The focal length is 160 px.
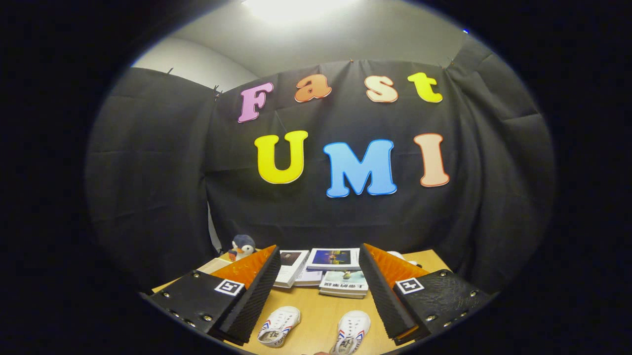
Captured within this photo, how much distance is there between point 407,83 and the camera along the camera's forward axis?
0.71m

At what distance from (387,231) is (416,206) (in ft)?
0.70

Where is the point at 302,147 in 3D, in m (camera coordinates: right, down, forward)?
(-0.104, -0.236, 0.892)

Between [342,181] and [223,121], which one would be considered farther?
[223,121]

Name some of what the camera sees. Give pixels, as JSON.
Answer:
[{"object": "desk", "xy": [316, 307]}]

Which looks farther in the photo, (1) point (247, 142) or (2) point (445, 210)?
(1) point (247, 142)

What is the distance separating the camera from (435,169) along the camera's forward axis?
2.291ft

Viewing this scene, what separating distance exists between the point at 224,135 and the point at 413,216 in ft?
4.70

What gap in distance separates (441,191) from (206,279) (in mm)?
955

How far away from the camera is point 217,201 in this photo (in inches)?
41.59

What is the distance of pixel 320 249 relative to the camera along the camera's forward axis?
69.8cm

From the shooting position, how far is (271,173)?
3.084ft

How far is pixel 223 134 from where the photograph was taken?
106.2cm

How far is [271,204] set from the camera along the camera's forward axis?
94.5cm

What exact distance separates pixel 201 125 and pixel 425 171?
5.465ft

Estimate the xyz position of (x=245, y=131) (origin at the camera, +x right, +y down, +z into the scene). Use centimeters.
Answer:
(-53.8, -42.3, 100.3)

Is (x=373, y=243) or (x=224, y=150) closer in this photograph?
(x=373, y=243)

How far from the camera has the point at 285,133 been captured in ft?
3.03
